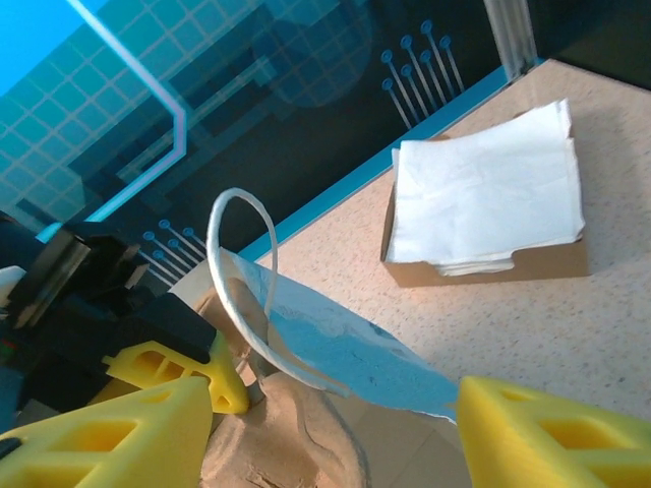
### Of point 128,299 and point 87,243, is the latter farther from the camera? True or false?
False.

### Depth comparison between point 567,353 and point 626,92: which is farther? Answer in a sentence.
Of the two, point 567,353 and point 626,92, the farther is point 626,92.

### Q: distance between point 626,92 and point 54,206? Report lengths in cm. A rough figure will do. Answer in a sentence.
distance from point 626,92 to point 54,206 is roughly 83 cm

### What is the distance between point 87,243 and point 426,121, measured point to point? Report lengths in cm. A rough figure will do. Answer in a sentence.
The 3D distance between point 87,243 and point 426,121 comes to 66 cm.

